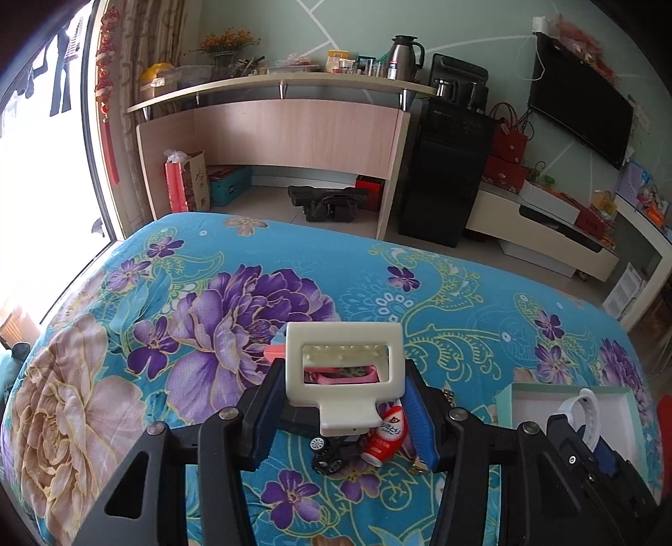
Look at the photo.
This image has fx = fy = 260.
<question>Distance of the spot at (x=344, y=341) from the lens? No need to be exact.</question>
<answer>Judging by eye, the spot at (x=344, y=341) is 10 cm from the camera.</answer>
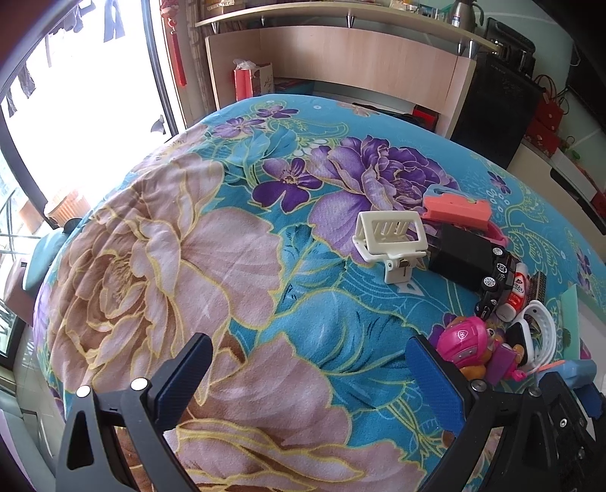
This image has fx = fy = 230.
<question>Distance of the spot at (x=267, y=117) from the lens? No need to be exact.</question>
<answer>Judging by eye, the spot at (x=267, y=117) is 30 cm from the camera.</answer>
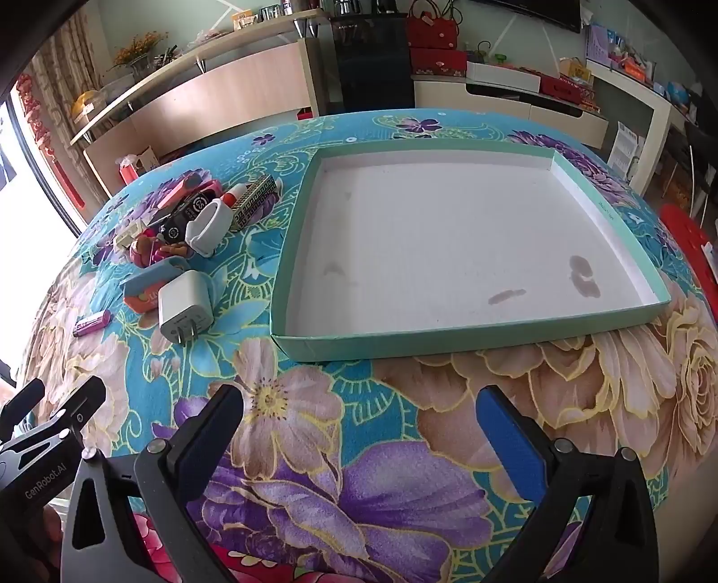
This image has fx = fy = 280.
<question>Distance of the spot at (x=339, y=460) from the lens? No need to be exact.</question>
<answer>Judging by eye, the spot at (x=339, y=460) is 12 cm from the camera.</answer>
